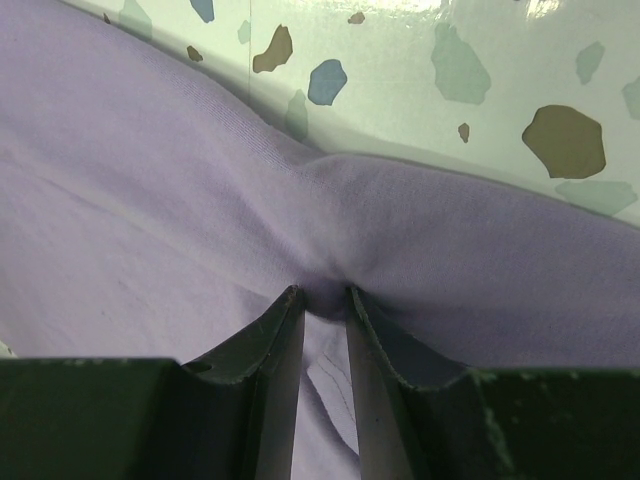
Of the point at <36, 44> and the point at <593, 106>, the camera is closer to the point at <593, 106>.
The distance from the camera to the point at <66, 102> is 197 millimetres.
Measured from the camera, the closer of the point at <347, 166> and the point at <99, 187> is the point at <347, 166>.
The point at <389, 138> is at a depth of 122 millimetres.
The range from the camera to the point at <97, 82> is 178 millimetres.
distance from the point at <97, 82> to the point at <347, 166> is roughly 132 millimetres
